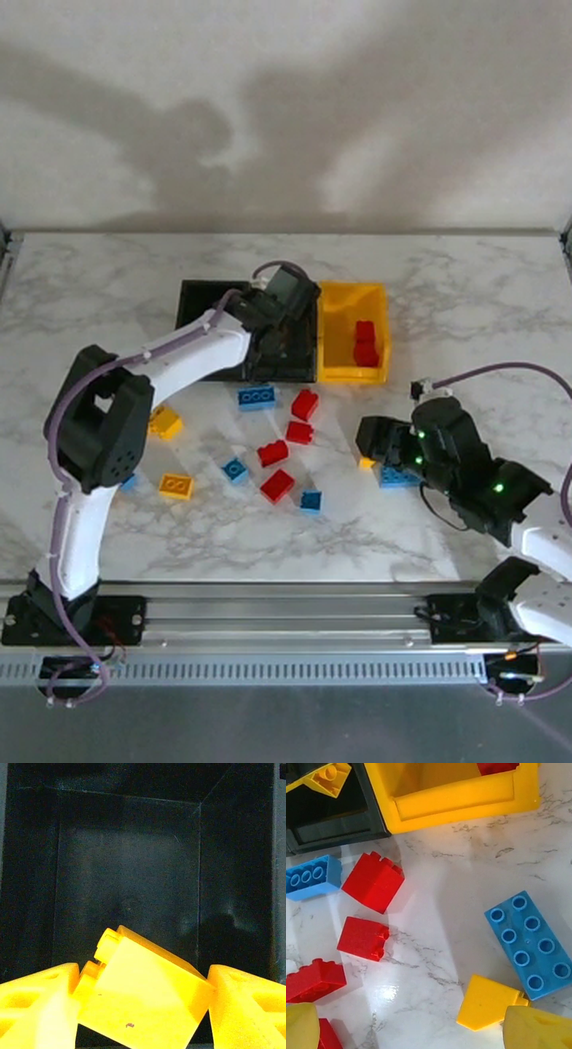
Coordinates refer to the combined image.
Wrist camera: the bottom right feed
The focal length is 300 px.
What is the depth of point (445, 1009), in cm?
21.7
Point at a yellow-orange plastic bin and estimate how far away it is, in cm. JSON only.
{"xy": [455, 800], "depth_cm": 22.3}
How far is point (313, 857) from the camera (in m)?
0.343
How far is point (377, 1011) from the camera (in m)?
0.243
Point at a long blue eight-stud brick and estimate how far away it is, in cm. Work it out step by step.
Position in the image: (532, 943)
Edges: (507, 900), (556, 989)
Size in the image = √((556 - 507)² + (989 - 900)²) = 102 px
Real size ≈ 6.2 cm
Distance = focal length × real size / size in the image = 300 × 6.2 / 102 = 18.2 cm
